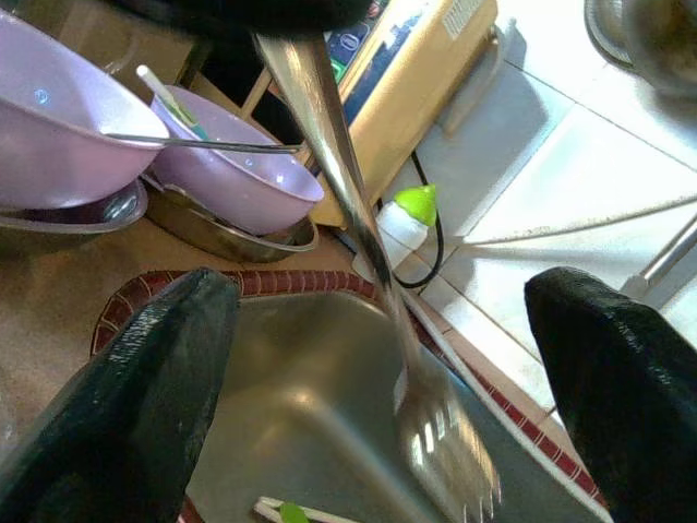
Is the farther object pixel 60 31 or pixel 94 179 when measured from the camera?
pixel 60 31

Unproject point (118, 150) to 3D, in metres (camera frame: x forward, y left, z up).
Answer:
(0.176, 0.093, 0.045)

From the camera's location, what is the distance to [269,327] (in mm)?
357

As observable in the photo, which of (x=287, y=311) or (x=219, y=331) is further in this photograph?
(x=287, y=311)

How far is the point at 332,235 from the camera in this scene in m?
0.491

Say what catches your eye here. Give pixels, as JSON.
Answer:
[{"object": "thin metal fork", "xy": [359, 233]}]

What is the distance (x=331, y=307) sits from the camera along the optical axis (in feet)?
1.356

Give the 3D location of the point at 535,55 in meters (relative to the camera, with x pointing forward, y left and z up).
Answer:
(0.473, -0.203, 0.224)

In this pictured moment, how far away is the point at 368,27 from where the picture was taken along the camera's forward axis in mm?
377

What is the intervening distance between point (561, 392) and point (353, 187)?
59mm

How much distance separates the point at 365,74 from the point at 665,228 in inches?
12.42

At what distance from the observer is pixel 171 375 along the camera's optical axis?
0.066 metres

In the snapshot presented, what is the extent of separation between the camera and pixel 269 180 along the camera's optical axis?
36.8 cm

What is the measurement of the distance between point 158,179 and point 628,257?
1.389ft

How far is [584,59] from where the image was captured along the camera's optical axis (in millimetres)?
452

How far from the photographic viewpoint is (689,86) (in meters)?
0.365

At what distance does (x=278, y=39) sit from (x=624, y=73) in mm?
489

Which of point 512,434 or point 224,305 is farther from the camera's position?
point 512,434
